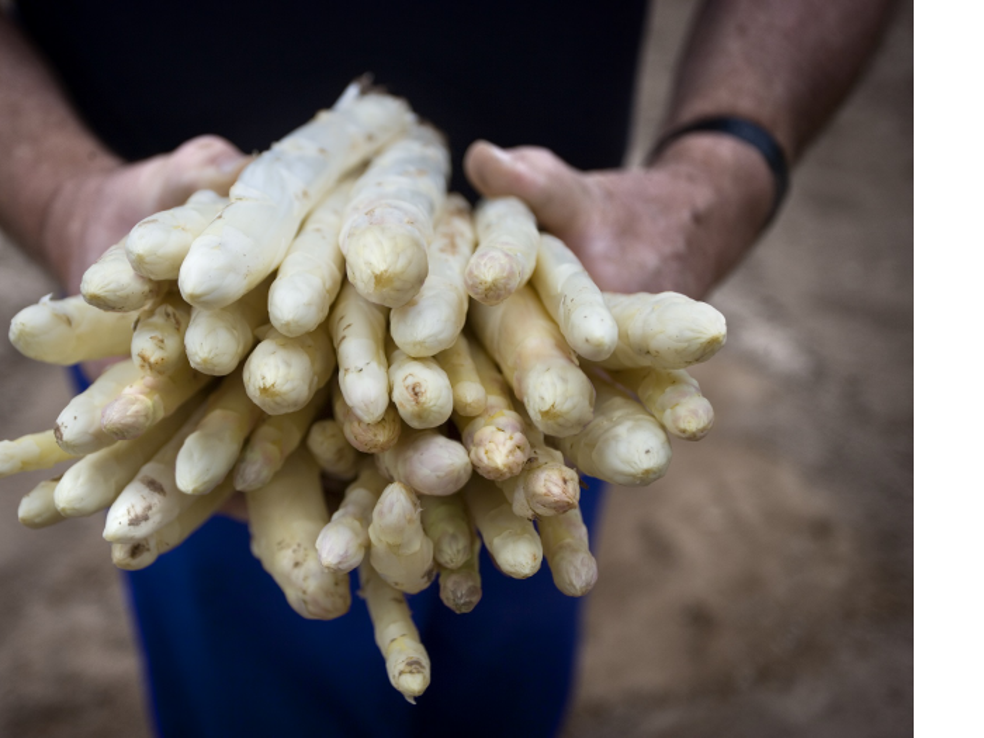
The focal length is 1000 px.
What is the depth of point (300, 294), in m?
0.279
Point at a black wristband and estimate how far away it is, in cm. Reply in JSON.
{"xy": [745, 137], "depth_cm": 49.5}
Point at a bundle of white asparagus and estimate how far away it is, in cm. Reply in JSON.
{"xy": [360, 378], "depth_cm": 27.6}
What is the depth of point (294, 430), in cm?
31.7
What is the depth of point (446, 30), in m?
0.510
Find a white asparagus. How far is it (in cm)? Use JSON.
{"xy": [286, 196], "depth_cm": 32.2}
